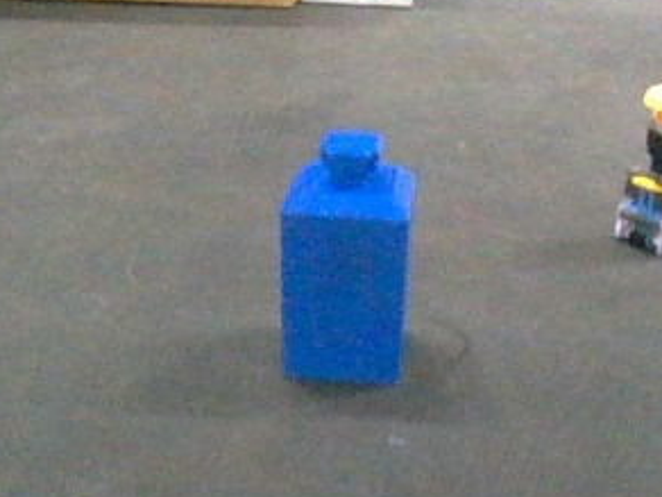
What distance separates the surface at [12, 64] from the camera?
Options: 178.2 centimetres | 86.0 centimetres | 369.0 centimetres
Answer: 86.0 centimetres
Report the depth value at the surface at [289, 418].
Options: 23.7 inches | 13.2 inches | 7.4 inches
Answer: 13.2 inches
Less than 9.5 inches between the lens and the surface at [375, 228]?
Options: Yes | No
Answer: No
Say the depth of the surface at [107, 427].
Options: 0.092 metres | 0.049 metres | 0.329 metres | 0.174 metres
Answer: 0.329 metres
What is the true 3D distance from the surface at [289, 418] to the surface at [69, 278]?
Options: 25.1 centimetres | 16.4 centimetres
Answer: 16.4 centimetres
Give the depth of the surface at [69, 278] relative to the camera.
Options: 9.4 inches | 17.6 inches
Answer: 17.6 inches
